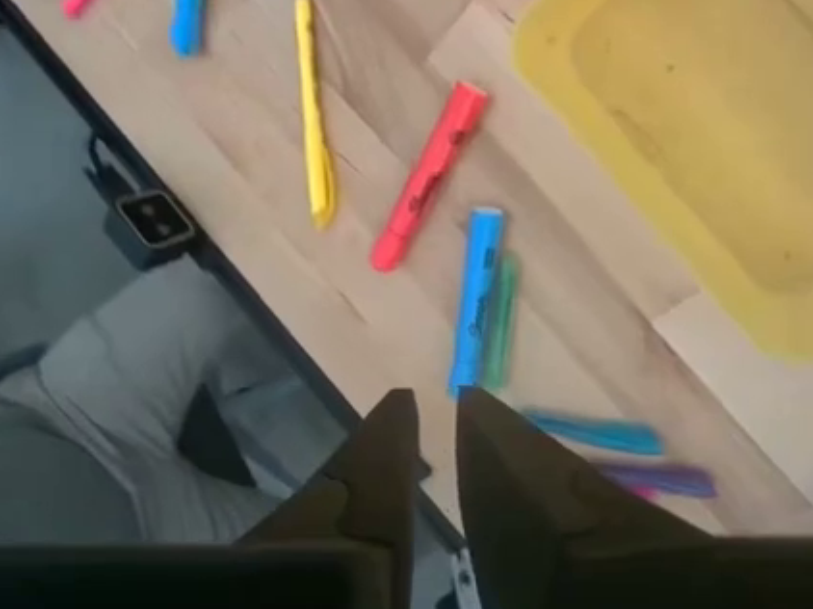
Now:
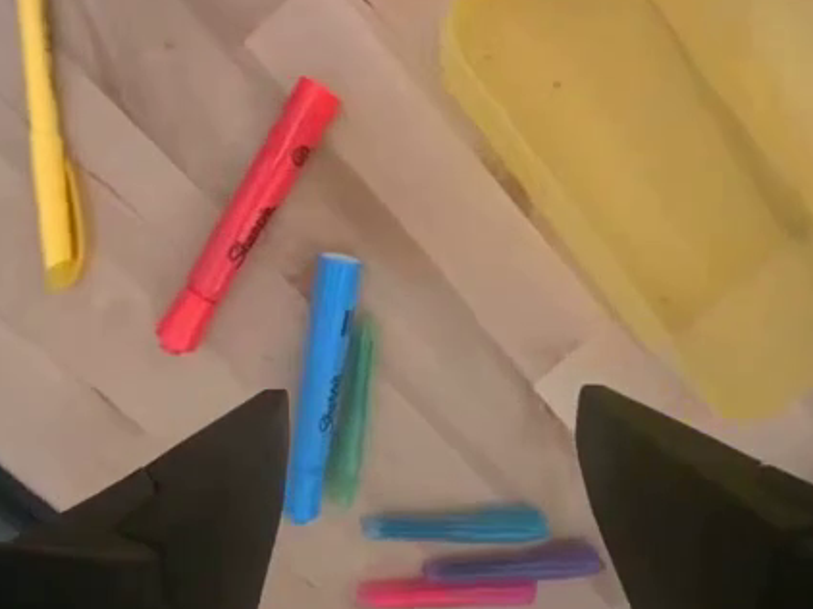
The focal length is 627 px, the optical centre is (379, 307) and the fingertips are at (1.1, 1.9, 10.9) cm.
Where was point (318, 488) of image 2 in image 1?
[473, 377]
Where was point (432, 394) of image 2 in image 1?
[564, 320]
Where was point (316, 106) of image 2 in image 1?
[466, 102]
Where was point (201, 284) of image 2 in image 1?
[394, 225]
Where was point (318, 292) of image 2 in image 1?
[470, 236]
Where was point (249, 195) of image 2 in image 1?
[424, 166]
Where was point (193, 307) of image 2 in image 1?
[391, 240]
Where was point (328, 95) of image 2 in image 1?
[476, 93]
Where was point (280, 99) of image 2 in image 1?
[446, 97]
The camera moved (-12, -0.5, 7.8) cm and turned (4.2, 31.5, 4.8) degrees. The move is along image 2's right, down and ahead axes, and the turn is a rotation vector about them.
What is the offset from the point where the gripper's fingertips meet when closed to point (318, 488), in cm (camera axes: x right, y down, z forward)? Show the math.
In image 1: (473, 377)
Lens distortion: small
Without the rotation = (473, 377) rotated by (-4.2, -31.5, -4.8) degrees = (121, 439)
Disparity in x = 121 - 318 = -197 px
Pixels from centre = 121 - 379 = -258 px
Depth = (focal length * move right - pixels from centre * move ahead) / disparity = (627 * (-12) - (-258) * 7.8) / (-197) = (-7524 - (-2012.4)) / (-197) = -5511.6 / (-197) = 28.0 cm
Right of the camera = (x - centre x) * depth / focal length = (318 - 379) * 28.0 / 627 = -2.7 cm
Down from the camera = (y - centre y) * depth / focal length = (488 - 307) * 28.0 / 627 = 8.1 cm
Offset = (right, down, depth) - fingertips = (-2.7, 8.1, 28.0) - (1.1, 1.9, 10.9) = (-3.8, 6.2, 17.1) cm
Would closing now pinch that exact spot? no
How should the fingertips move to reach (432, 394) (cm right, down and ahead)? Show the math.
In image 1: (564, 320)
Lens distortion: small
Without the rotation = (564, 320) rotated by (-4.2, -31.5, -4.8) degrees = (213, 366)
Disparity in x = 213 - 432 = -219 px
Pixels from centre = 213 - 379 = -166 px
Depth = (focal length * move right - pixels from centre * move ahead) / disparity = (627 * (-12) - (-166) * 7.8) / (-219) = (-7524 - (-1294.8)) / (-219) = -6229.2 / (-219) = 28.4 cm
Right of the camera = (x - centre x) * depth / focal length = (432 - 379) * 28.4 / 627 = 2.4 cm
Down from the camera = (y - centre y) * depth / focal length = (394 - 307) * 28.4 / 627 = 3.9 cm
Offset = (right, down, depth) - fingertips = (2.4, 3.9, 28.4) - (1.1, 1.9, 10.9) = (1.3, 2.0, 17.5) cm
Would closing now pinch that exact spot? no
